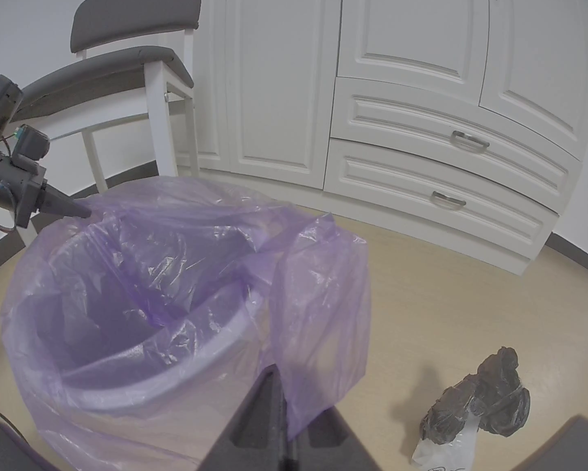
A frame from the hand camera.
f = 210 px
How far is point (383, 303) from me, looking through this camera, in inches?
16.9 in
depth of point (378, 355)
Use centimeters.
32.4 cm
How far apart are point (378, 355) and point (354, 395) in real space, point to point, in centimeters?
9.0 cm
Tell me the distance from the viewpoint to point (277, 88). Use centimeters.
61.5 cm
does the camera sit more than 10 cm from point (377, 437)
yes
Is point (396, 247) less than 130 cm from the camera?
yes
